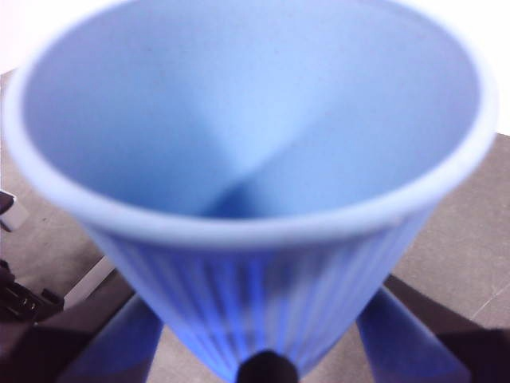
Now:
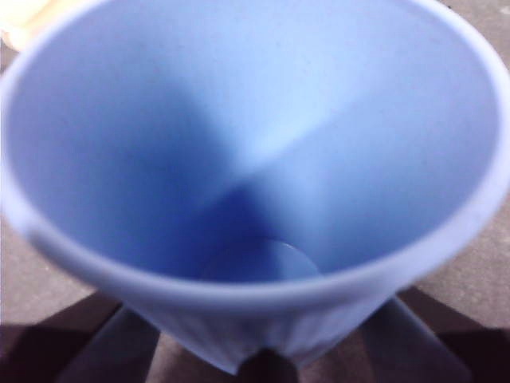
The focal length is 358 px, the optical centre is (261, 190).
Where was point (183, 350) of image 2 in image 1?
on the gripper
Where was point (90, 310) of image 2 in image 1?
on the gripper
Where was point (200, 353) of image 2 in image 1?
on the gripper
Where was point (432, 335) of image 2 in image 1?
on the gripper
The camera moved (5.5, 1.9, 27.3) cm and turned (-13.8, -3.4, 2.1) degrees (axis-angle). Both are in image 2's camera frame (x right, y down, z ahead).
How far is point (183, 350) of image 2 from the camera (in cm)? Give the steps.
In image 1: it moves with the camera, so can't triangulate
Estimated depth ≈ 5.4 cm
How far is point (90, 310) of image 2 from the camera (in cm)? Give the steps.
In image 1: it moves with the camera, so can't triangulate
Estimated depth ≈ 7.8 cm
